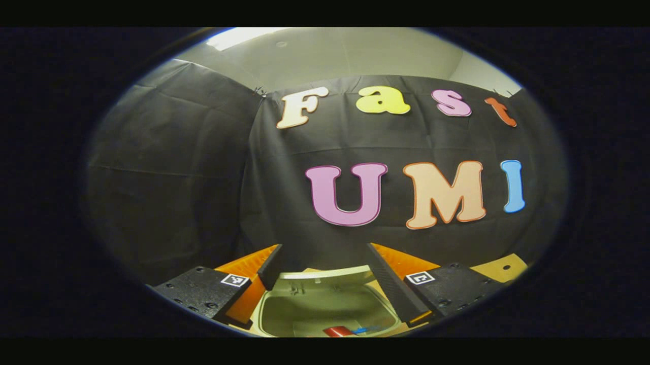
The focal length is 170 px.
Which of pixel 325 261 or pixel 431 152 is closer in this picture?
pixel 431 152

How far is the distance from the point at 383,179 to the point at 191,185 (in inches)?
27.47

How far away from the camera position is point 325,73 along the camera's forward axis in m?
0.765

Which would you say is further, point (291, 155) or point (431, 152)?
point (291, 155)

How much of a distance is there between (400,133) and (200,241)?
2.976 feet

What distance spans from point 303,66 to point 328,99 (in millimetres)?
472

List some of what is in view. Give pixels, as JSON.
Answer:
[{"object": "open bin", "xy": [325, 314]}, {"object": "can", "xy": [337, 332]}]

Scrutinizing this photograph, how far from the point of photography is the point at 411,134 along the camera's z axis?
1.720ft

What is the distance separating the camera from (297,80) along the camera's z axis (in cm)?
84.1

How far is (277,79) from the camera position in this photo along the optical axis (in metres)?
0.862

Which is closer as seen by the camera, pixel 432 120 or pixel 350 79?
pixel 432 120

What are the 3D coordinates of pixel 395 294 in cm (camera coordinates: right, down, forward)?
(4.1, 7.3, 6.6)

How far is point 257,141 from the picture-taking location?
0.741 metres

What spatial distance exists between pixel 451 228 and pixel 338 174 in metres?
0.506

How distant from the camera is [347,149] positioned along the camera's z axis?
0.594 m

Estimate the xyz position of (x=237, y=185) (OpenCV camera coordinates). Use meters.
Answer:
(-0.402, 0.007, 0.655)

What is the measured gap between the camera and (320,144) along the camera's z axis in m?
0.636

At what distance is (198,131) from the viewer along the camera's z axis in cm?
45.0
